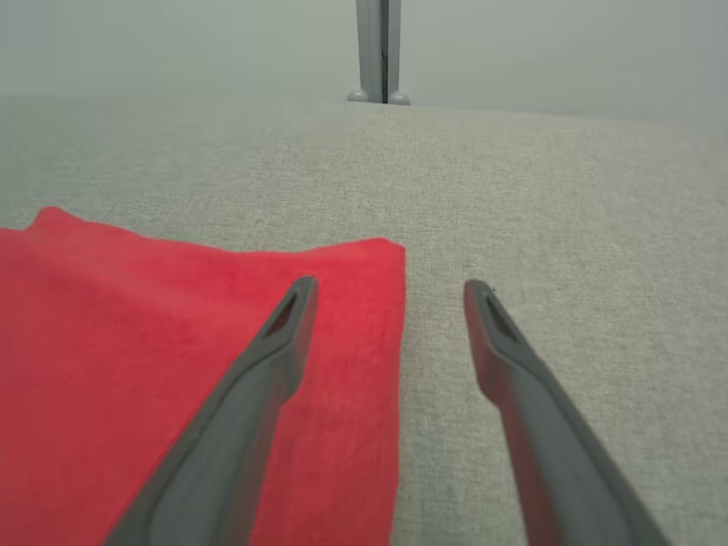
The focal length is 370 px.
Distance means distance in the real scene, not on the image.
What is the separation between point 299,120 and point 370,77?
35.2cm

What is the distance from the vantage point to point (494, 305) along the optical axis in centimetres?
9.0

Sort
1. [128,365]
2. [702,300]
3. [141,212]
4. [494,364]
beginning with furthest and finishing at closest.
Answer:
1. [141,212]
2. [702,300]
3. [128,365]
4. [494,364]

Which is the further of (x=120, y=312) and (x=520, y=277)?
(x=520, y=277)

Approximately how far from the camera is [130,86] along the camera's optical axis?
68.3cm

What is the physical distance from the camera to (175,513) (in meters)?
0.055

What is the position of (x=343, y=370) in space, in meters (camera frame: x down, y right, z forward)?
(0.033, -0.007, 0.127)

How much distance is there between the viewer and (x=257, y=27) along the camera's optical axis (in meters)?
0.570

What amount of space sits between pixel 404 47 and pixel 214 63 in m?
0.319

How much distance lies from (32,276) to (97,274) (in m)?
0.025

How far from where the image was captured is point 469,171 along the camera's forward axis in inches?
9.97

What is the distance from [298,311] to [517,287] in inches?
5.19

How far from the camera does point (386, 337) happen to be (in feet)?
0.449

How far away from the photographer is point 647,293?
0.589 feet

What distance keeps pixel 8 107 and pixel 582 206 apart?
52.7 cm

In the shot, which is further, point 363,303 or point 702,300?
point 702,300

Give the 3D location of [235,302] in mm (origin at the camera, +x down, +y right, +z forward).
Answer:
(11, -50, 148)

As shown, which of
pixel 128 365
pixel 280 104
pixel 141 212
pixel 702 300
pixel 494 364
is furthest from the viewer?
pixel 280 104

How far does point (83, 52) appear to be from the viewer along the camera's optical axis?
0.650 metres

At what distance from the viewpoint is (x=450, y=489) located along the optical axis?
5.20 inches

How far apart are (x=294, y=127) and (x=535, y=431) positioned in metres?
0.296

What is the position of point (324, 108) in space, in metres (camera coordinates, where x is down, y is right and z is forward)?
(-0.148, -0.036, 0.333)
